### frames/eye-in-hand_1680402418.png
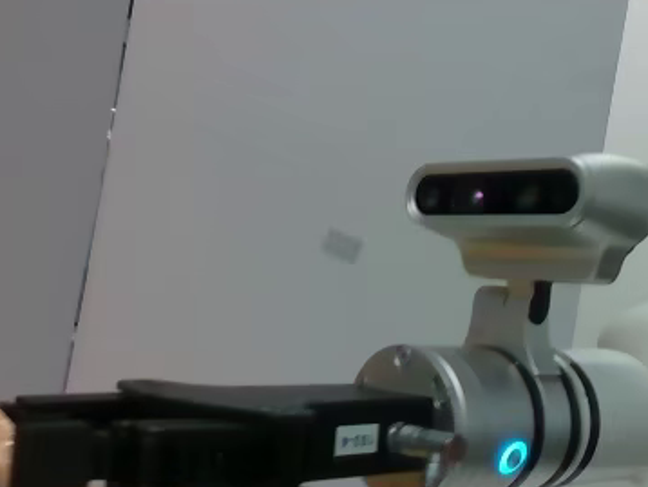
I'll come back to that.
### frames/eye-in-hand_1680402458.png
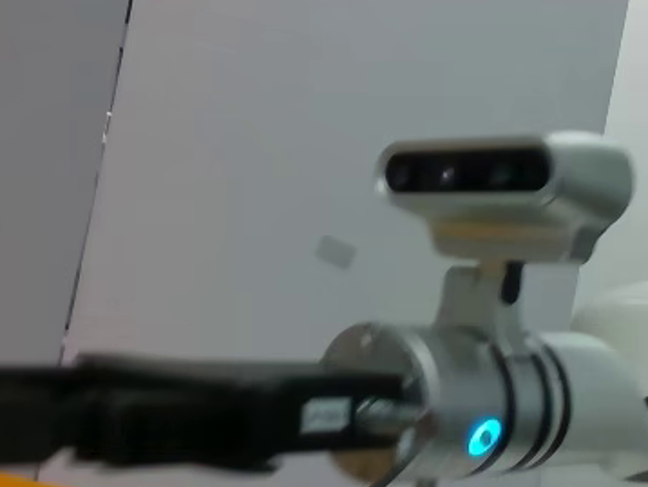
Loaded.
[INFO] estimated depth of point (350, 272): 35.3 inches
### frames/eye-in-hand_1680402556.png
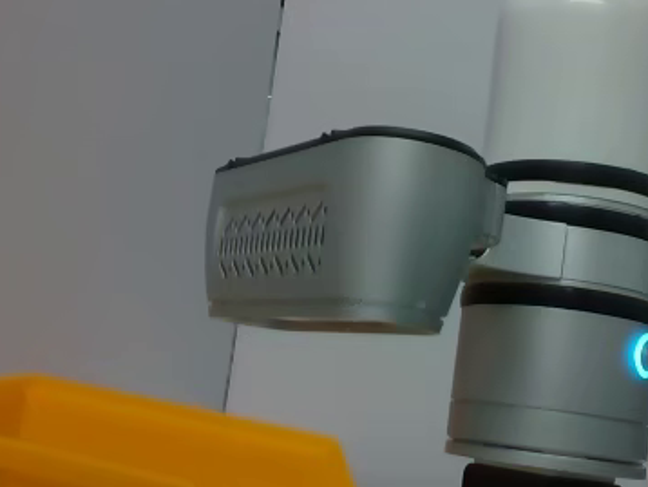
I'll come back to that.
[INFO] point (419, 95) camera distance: 36.6 inches
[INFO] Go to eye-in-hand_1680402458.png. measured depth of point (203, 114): 36.0 inches
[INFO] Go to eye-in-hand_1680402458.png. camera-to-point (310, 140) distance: 35.7 inches
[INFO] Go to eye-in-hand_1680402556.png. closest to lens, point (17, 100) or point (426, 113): point (17, 100)
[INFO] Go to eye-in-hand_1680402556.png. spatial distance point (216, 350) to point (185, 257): 4.0 inches
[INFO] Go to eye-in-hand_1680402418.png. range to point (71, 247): 34.9 inches
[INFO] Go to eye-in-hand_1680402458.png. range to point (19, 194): 32.1 inches
